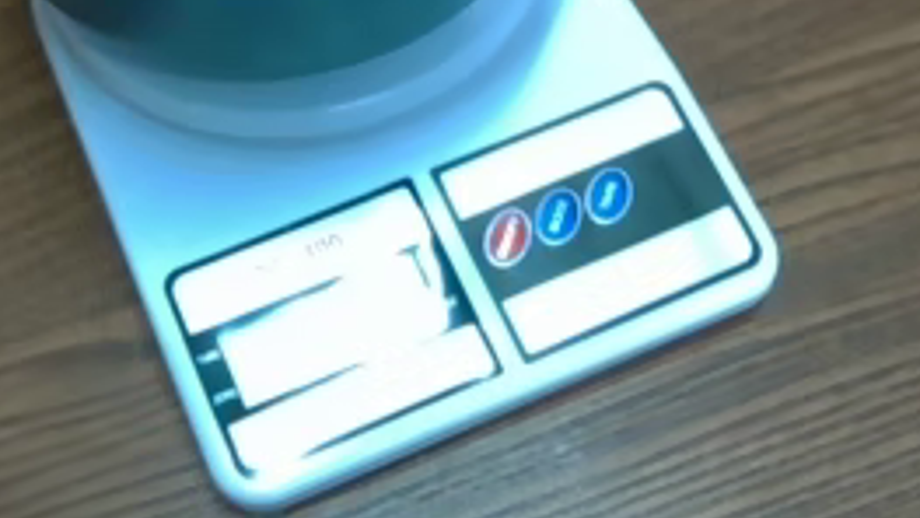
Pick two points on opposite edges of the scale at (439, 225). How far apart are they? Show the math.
Physical span ~ 15.1 cm
Edge pixels: (132, 264), (662, 46)
Span in pixels = sqrt((662 - 132)**2 + (264 - 46)**2) = 573 px
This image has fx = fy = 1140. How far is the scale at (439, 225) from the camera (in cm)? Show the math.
Depth = focal length * physical span / span in pixels = 1140 * 15.1 / 573 = 30.0 cm
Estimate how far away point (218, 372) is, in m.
0.276
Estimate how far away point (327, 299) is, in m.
0.282
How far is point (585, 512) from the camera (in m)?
0.276
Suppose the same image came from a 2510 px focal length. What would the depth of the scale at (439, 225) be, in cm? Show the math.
Depth = focal length * physical span / span in pixels = 2510 * 15.1 / 573 = 66.1 cm
